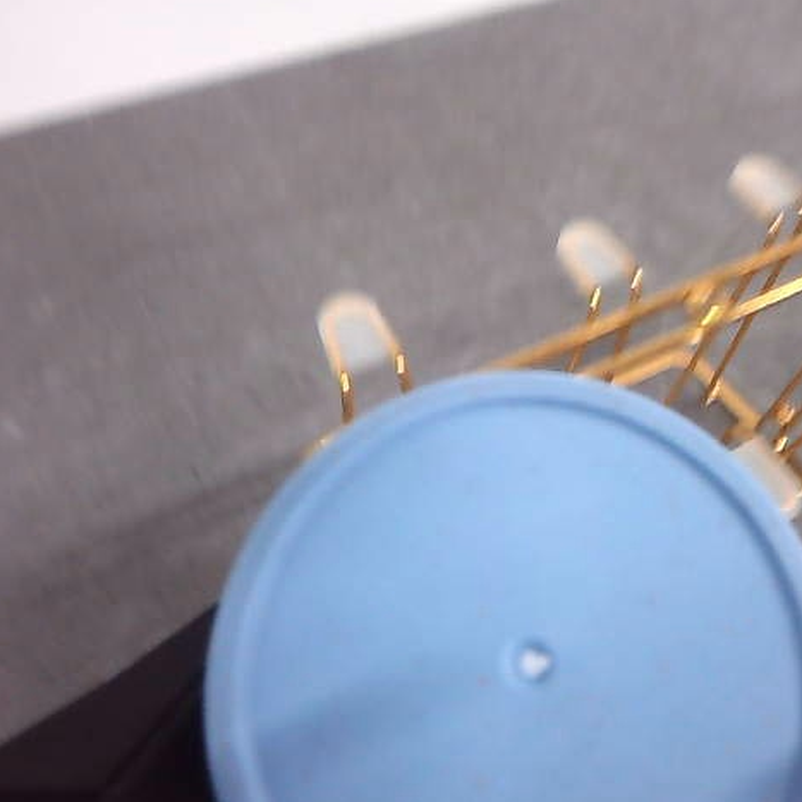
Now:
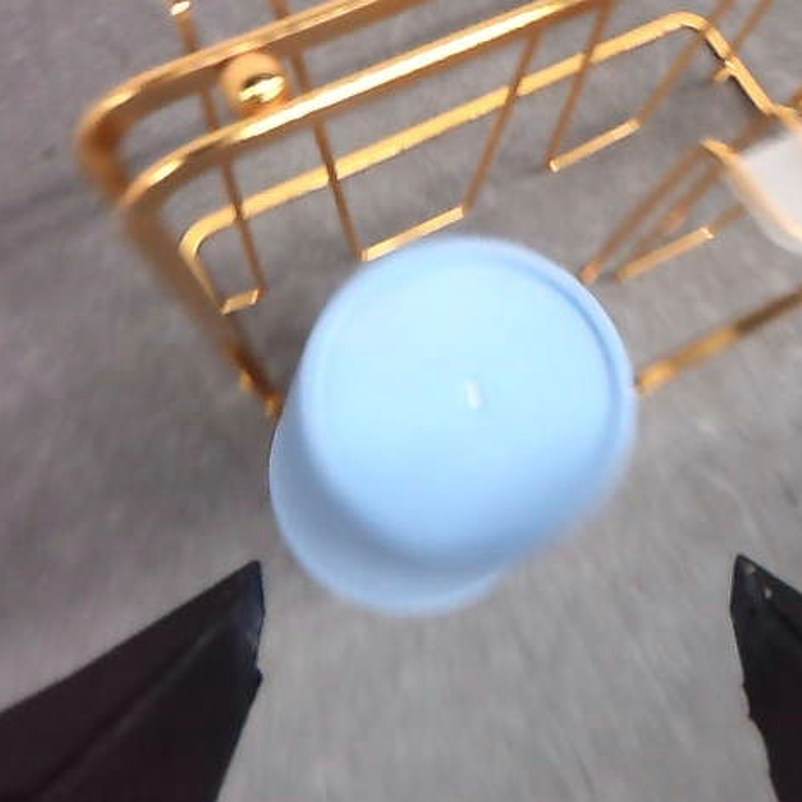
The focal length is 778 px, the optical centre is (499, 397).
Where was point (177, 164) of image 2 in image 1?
moved
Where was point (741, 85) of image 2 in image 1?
[724, 404]
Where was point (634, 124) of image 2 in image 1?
hidden
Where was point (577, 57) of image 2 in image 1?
hidden
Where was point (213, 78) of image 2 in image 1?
moved
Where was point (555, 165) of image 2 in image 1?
hidden
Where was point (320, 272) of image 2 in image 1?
hidden
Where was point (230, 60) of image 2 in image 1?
moved
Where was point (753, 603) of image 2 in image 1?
on the gripper
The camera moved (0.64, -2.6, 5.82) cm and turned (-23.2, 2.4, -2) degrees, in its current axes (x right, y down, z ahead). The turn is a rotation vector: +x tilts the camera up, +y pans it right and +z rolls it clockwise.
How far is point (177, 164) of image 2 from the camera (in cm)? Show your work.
In image 1: it moved, so can't triangulate
Depth by eye ≈ 11.1 cm
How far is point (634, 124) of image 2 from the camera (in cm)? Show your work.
In image 1: hidden, so can't triangulate
Depth by eye ≈ 31.3 cm
